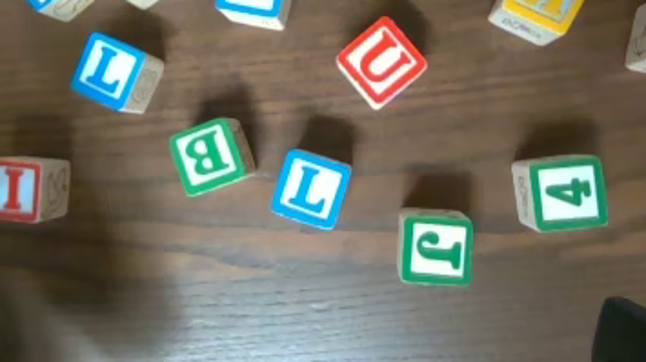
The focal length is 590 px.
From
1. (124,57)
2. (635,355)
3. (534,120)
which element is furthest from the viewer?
(534,120)

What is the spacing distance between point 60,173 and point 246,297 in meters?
0.117

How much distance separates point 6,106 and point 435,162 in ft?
0.765

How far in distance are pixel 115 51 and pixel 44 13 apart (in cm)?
4.7

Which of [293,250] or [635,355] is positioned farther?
[293,250]

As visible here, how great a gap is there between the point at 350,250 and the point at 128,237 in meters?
0.118

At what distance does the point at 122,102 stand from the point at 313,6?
107mm

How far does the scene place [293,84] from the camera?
301 millimetres

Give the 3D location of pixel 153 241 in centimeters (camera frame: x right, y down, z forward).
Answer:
(-9.0, 3.2, 31.0)

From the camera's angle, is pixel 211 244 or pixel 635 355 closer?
pixel 635 355

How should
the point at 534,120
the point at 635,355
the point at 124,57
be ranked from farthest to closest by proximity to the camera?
the point at 534,120 → the point at 124,57 → the point at 635,355

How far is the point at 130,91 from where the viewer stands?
0.275 m

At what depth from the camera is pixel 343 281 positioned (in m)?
0.305

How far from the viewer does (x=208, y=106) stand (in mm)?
304

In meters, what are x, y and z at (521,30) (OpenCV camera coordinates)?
(0.092, -0.071, 0.282)

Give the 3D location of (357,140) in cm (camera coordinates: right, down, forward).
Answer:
(1.7, -2.0, 30.1)

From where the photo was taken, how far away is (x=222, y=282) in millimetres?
309

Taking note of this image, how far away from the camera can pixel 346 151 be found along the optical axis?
30.1 cm

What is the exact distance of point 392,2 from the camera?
296mm

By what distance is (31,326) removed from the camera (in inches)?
12.50

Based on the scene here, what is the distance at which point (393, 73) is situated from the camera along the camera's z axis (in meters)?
0.266

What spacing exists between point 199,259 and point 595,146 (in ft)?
0.672
